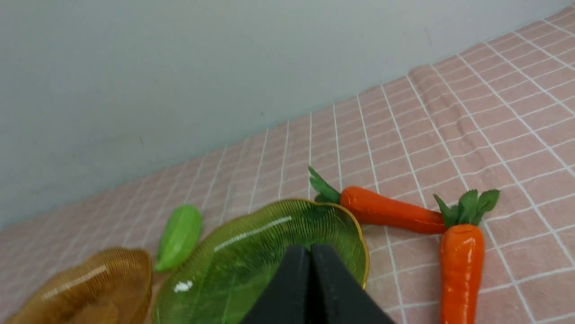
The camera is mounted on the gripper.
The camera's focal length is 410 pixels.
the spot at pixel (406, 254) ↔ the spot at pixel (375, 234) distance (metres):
0.050
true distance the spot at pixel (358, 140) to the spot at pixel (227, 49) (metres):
0.287
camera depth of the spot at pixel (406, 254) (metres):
0.411
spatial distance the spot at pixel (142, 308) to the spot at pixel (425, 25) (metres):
0.620
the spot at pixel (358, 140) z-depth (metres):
0.649
